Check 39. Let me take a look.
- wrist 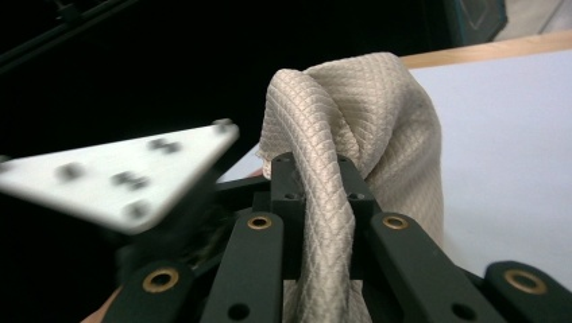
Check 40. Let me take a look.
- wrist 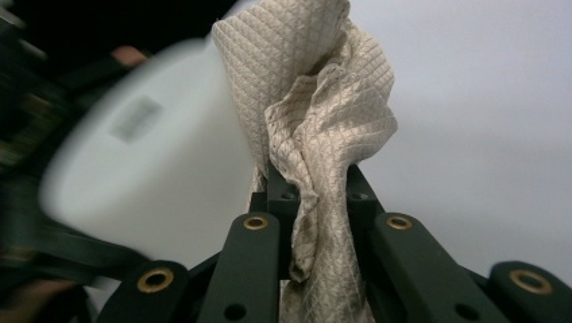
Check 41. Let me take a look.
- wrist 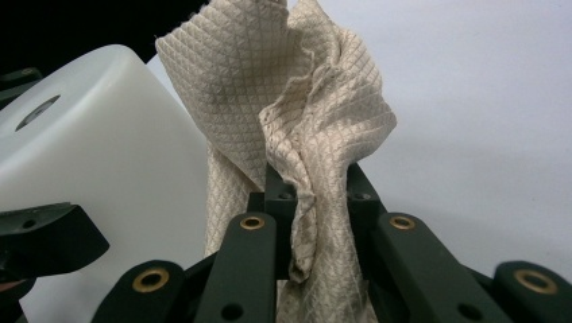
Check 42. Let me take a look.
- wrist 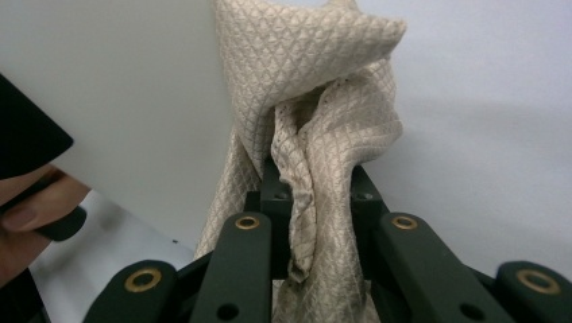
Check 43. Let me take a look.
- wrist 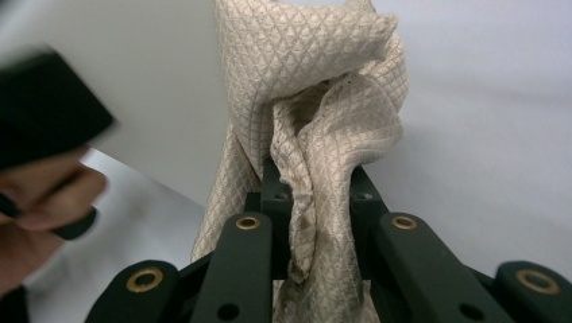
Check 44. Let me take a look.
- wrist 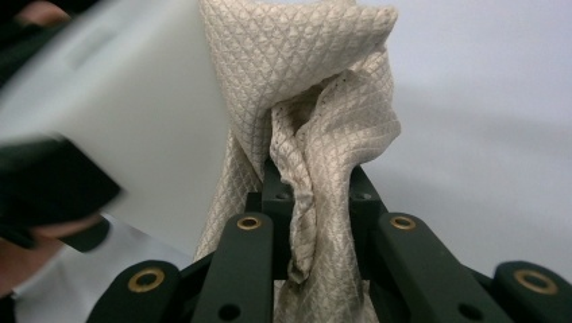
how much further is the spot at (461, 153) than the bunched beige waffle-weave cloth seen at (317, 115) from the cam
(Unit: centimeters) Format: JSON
{"estimate_cm": 5.8}

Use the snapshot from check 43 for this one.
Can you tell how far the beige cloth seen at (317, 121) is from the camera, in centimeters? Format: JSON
{"estimate_cm": 8.6}

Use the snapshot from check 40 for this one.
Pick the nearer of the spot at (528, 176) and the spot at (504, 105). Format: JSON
{"estimate": "spot at (528, 176)"}

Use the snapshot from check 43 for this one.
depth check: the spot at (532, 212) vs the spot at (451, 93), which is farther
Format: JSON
{"estimate": "spot at (451, 93)"}

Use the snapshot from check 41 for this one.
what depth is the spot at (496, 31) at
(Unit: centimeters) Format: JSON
{"estimate_cm": 20.3}

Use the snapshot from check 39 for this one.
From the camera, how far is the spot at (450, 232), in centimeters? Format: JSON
{"estimate_cm": 23.3}

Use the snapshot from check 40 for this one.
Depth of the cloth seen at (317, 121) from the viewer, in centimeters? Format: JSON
{"estimate_cm": 8.8}

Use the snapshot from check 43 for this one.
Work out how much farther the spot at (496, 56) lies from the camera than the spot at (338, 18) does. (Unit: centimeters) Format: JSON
{"estimate_cm": 6.6}

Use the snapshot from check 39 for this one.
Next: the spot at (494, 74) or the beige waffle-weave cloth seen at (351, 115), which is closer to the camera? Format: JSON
{"estimate": "beige waffle-weave cloth seen at (351, 115)"}

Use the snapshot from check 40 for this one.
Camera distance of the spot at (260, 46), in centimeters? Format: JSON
{"estimate_cm": 8.9}

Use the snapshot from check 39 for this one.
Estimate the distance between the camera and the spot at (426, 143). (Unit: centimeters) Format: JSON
{"estimate_cm": 13.1}

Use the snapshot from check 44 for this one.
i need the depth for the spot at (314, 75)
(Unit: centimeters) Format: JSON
{"estimate_cm": 8.1}

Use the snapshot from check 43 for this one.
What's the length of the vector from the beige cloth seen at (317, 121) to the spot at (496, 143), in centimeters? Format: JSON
{"estimate_cm": 8.4}

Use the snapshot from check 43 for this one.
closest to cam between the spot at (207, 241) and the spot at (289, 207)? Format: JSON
{"estimate": "spot at (289, 207)"}

